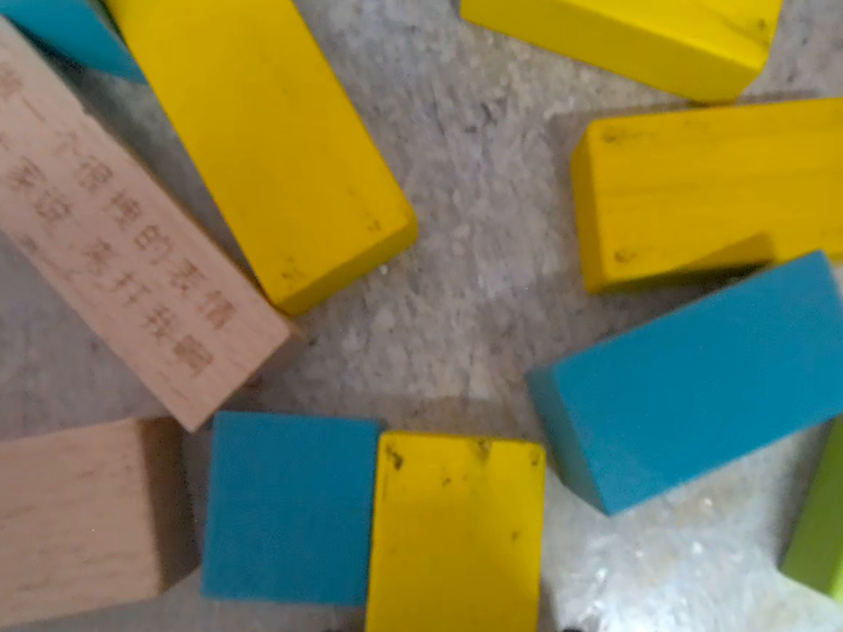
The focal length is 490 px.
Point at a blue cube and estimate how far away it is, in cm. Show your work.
Pixel: (287, 507)
Edge pixels: (207, 502), (371, 515)
Span in the image = √((371 − 207)² + (515 − 502)²) = 165 px
Physical span ≈ 2.8 cm
Depth = focal length × physical span / span in the image = 490 × 2.8 / 165 = 8.3 cm
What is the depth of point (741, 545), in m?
0.104
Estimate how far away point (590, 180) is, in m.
0.092
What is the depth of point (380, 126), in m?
0.103
